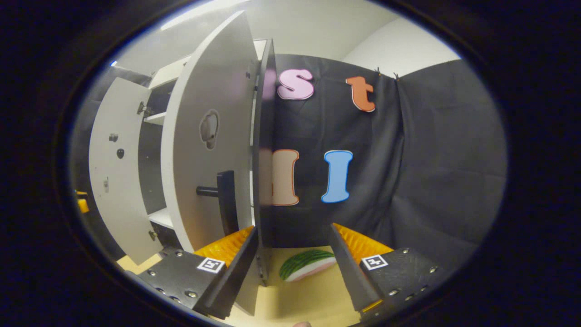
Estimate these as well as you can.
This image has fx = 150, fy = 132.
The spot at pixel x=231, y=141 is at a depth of 220 millimeters.
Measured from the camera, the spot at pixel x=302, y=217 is 762 millimeters away.
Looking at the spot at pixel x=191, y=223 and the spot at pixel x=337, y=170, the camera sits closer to the spot at pixel x=191, y=223.
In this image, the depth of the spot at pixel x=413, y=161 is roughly 640 millimeters.
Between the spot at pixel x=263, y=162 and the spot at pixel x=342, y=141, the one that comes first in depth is the spot at pixel x=263, y=162.
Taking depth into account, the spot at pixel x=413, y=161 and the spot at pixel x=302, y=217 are 756 millimeters apart.
